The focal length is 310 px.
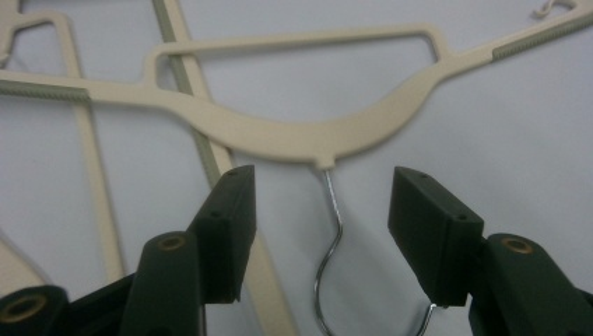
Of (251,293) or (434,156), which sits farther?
(434,156)

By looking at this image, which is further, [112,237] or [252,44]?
[252,44]

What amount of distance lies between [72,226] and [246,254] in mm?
94

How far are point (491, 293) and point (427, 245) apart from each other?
0.061 ft

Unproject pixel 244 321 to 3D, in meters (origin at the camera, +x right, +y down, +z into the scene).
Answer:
(-0.021, 0.061, 0.121)

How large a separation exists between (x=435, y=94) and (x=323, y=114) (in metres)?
0.06

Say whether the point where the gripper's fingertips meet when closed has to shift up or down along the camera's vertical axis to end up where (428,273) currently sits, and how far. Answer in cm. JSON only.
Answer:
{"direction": "down", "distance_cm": 2.0}

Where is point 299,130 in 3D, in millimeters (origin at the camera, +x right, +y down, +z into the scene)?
(2, -17, 144)

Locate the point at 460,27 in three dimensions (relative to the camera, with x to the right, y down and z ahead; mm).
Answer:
(93, -80, 171)

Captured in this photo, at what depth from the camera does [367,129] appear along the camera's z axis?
147 millimetres

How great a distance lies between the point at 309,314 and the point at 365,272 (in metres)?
0.03

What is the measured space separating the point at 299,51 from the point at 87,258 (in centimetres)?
13.9

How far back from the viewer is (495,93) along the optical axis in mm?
158

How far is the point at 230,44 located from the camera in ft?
0.53

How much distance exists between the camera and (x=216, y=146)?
0.14 meters

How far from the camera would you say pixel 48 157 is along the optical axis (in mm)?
139

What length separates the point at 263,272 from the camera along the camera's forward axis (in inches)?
4.94

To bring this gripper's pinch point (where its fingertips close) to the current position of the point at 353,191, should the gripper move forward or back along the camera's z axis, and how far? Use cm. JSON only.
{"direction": "forward", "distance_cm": 2.7}

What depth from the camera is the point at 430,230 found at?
0.252 feet

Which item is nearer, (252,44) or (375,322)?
(375,322)

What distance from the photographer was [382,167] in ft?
0.47

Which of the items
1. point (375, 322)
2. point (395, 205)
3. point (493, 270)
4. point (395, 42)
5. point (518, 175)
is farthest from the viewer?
point (395, 42)

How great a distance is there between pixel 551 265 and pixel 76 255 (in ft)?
0.52

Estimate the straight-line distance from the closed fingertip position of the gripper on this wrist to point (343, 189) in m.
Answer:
0.03

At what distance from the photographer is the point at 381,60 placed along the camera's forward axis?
162 mm

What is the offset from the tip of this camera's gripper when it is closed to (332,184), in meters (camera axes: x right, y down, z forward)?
(0.008, 0.001, 0.027)

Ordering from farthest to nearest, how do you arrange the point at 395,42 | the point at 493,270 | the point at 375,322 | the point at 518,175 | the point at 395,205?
the point at 395,42, the point at 518,175, the point at 375,322, the point at 395,205, the point at 493,270
